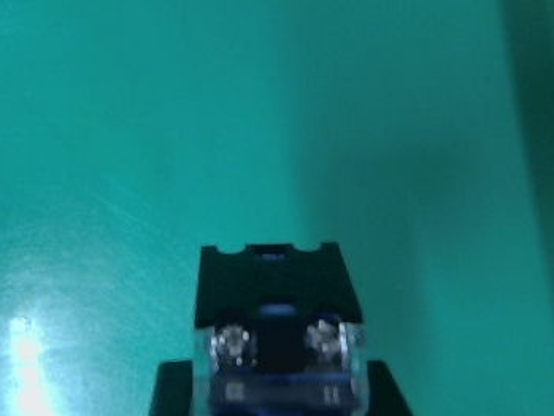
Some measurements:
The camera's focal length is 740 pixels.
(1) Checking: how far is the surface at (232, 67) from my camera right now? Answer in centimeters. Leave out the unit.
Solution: 22.4
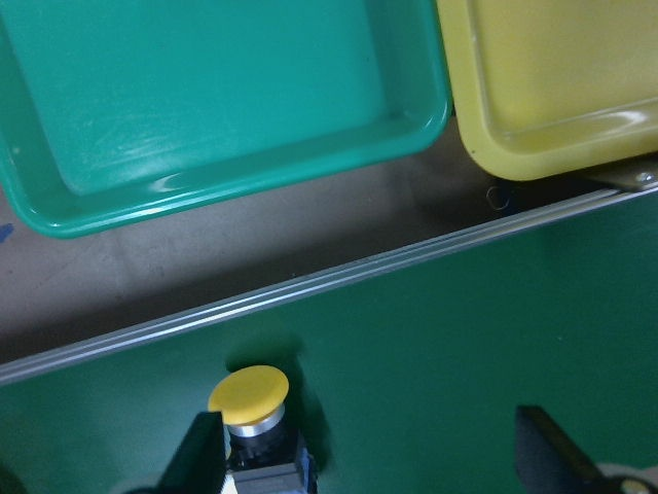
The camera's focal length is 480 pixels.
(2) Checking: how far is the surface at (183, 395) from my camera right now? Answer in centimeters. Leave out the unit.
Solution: 24.8
